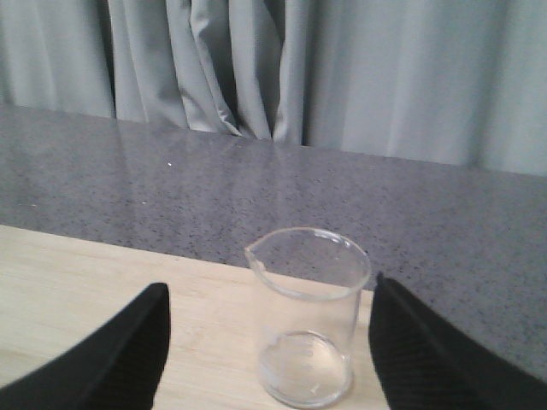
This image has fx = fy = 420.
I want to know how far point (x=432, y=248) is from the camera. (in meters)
Roughly 0.334 meters.

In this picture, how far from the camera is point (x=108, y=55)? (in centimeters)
Around 62.1 centimeters.

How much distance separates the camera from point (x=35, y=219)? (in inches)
Point (x=35, y=219) sits about 13.6 inches away.

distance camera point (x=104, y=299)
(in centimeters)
Point (x=104, y=299) sits about 23.1 centimeters away.

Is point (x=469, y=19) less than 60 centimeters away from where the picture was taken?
yes

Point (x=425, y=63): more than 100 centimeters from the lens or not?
no

